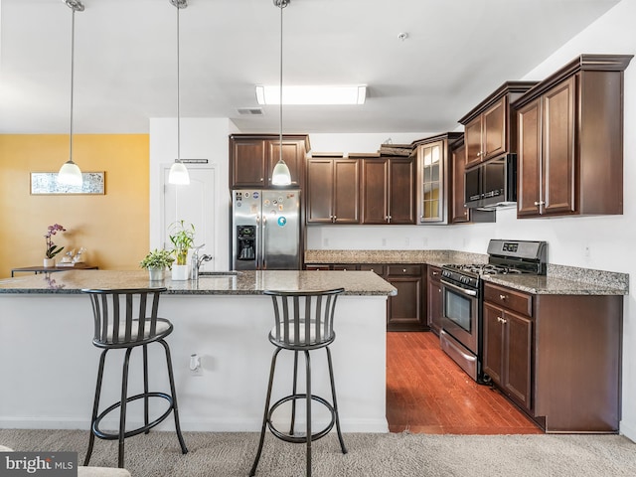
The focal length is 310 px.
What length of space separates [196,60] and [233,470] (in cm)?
311

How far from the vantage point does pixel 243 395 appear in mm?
2096

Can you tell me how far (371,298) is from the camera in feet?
6.82

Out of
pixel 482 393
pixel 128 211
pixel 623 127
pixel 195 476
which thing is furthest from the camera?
pixel 128 211

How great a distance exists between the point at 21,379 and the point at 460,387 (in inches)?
129

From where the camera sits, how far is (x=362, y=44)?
2.54 metres

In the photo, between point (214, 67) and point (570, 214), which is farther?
point (214, 67)

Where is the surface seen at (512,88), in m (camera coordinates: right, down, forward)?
(1.59, -1.23, 2.58)

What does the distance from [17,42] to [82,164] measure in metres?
2.53

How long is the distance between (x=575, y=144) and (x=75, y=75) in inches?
168

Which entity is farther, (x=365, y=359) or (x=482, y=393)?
(x=482, y=393)

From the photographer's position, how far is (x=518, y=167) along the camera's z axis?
8.43 ft

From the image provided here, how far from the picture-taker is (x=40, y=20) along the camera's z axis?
7.53ft

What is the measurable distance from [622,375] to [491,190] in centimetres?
162

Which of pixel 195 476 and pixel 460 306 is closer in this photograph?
pixel 195 476

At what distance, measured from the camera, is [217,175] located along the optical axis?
4180 mm

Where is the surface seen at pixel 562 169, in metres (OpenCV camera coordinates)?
(1.66, -0.47, 2.13)

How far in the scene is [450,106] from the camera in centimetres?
378

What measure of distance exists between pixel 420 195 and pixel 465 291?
71.4 inches

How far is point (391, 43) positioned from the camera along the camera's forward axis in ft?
8.30

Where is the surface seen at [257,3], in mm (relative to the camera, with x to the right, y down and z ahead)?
(-406, -1587, 2123)

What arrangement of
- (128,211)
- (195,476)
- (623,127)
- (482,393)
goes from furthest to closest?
(128,211)
(482,393)
(623,127)
(195,476)

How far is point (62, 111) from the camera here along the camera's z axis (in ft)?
12.9
